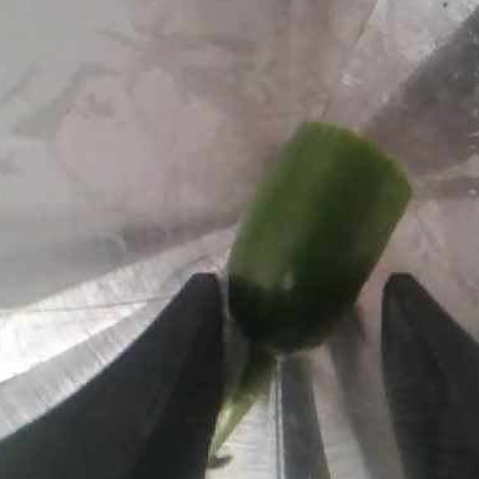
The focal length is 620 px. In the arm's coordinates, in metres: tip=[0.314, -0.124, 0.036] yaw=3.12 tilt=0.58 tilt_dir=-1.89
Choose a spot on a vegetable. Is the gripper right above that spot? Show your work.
Vegetable: pixel (316, 233)
Where the gripper would land: (303, 318)
Offset right in the image ≈ 0.001 m
Offset up in the image ≈ 0.016 m
Image right, in the arm's axes = (cos(yaw), sin(yaw)) = (cos(3.12), sin(3.12)) = (-1.000, 0.022)
Image up, in the arm's axes = (-sin(yaw), cos(yaw)) = (-0.022, -1.000)
Move = offset right · image right + offset up · image up = 0.001 · (-1.000, 0.022) + 0.016 · (-0.022, -1.000) = (-0.001, -0.016) m
Goal = tip + move = (0.314, -0.124) + (-0.001, -0.016) = (0.313, -0.140) m
Length of the move = √((-0.001)² + (-0.016)²) = 0.016 m
Lined up (within 0.02 m)? 0.016 < 0.02, so yes
